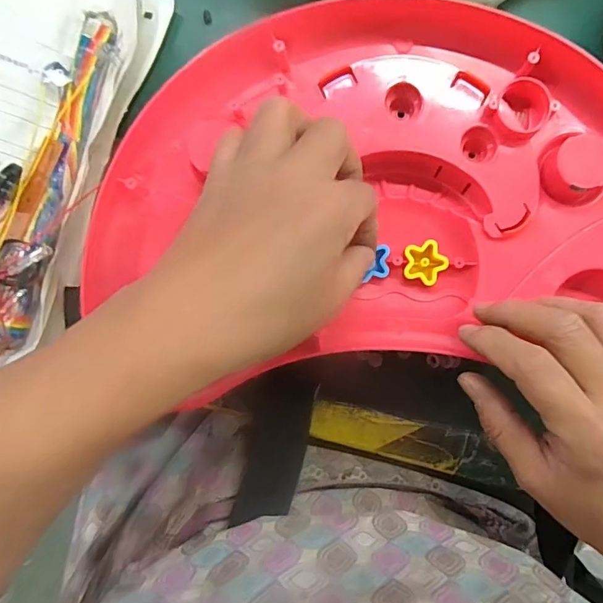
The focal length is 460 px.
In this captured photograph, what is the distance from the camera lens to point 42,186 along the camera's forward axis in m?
0.313

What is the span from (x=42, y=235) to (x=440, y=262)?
0.247 meters

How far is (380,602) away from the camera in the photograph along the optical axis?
0.560ft

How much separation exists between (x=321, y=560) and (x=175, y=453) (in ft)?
0.584

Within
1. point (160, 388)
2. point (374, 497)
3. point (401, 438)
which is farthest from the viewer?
point (401, 438)

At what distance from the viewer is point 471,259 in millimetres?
269

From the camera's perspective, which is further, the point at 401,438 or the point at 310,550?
the point at 401,438

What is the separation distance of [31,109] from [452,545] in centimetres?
34.5

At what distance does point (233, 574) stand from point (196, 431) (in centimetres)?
16.6

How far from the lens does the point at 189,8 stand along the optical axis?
31.7cm

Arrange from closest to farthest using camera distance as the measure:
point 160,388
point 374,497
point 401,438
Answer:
point 160,388 < point 374,497 < point 401,438

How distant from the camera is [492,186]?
10.38 inches

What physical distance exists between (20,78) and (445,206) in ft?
0.888

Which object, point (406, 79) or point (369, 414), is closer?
point (406, 79)

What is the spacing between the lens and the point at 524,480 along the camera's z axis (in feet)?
0.711

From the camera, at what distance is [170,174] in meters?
0.293

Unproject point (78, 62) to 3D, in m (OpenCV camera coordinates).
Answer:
(-0.133, -0.146, 0.313)

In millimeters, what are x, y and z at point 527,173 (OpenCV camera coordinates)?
(135, -75, 260)

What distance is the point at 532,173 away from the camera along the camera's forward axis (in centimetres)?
25.9

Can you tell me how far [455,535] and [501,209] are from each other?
18.1cm

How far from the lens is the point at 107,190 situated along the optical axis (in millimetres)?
271

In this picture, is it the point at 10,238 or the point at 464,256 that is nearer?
the point at 464,256

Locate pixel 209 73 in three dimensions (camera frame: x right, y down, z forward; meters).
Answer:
(-0.049, -0.126, 0.272)
